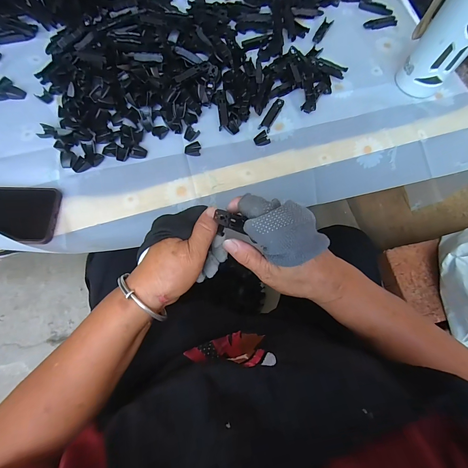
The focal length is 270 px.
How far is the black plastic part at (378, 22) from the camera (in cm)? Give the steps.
Endpoints: (363, 26), (396, 20)
Physical span ≈ 6.4 cm
Apparent span = √((396 - 363)² + (26 - 20)²) = 34 px
Depth = focal length · physical span / apparent span = 270 · 6.4 / 34 = 50.8 cm
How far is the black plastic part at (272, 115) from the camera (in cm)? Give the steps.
Endpoints: (281, 98), (263, 128)
Physical span ≈ 5.5 cm
Apparent span = √((281 - 263)² + (128 - 98)²) = 35 px
Depth = focal length · physical span / apparent span = 270 · 5.5 / 35 = 42.4 cm
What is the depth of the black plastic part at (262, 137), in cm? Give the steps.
Endpoints: (254, 142), (267, 135)
Physical span ≈ 2.4 cm
Apparent span = √((267 - 254)² + (142 - 135)²) = 15 px
Depth = focal length · physical span / apparent span = 270 · 2.4 / 15 = 43.2 cm
